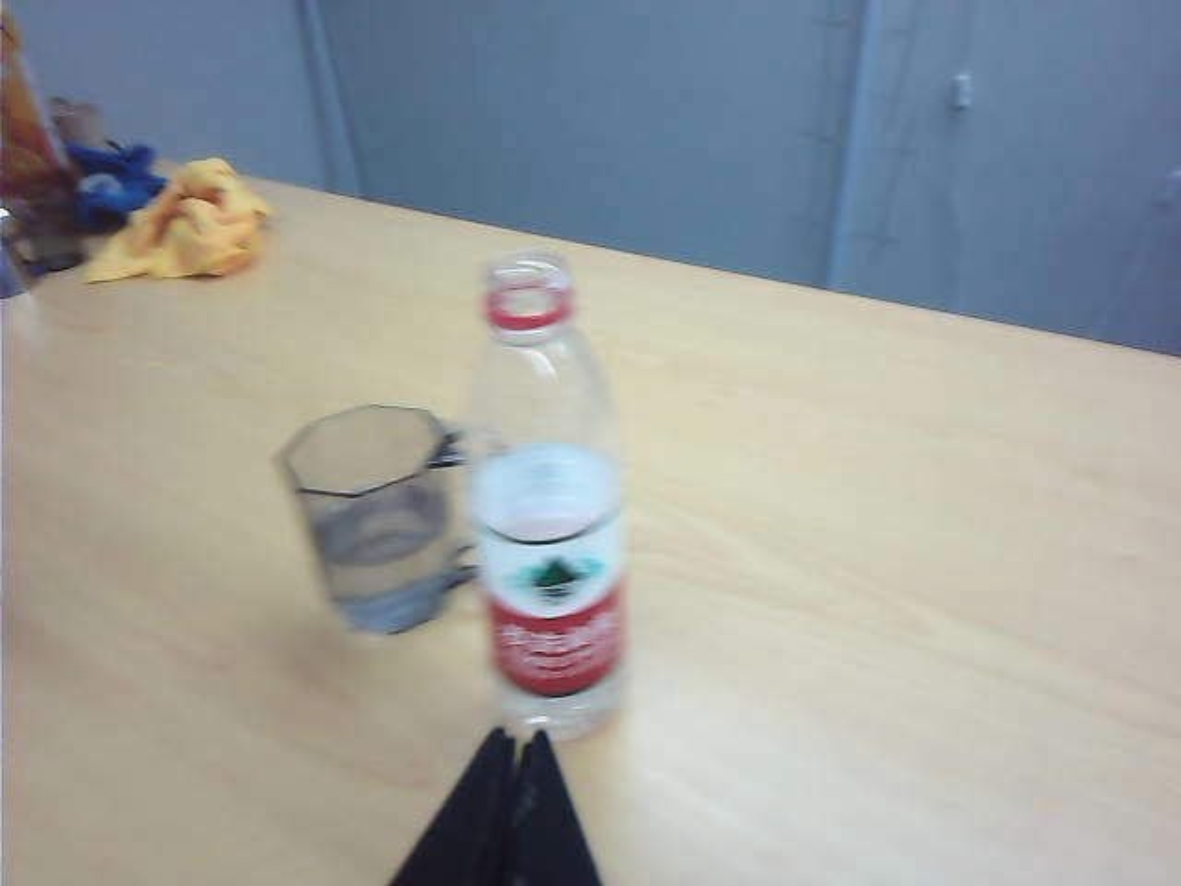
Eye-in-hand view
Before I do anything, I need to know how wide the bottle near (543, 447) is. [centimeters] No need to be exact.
It's about 6 centimeters across.
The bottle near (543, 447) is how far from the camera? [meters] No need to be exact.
The depth is 0.31 meters.
